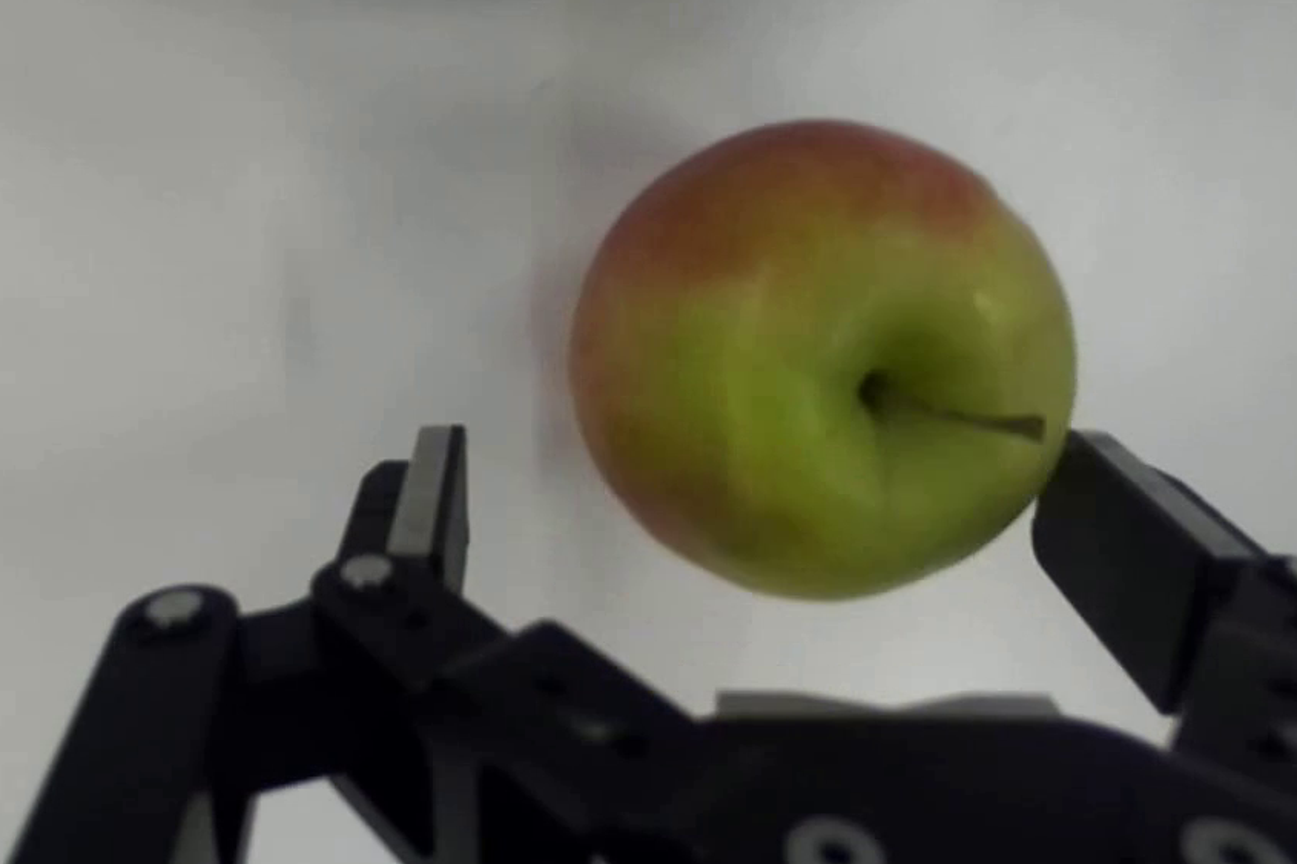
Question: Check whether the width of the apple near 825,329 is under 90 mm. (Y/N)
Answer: Y

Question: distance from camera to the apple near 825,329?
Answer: approx. 142 mm

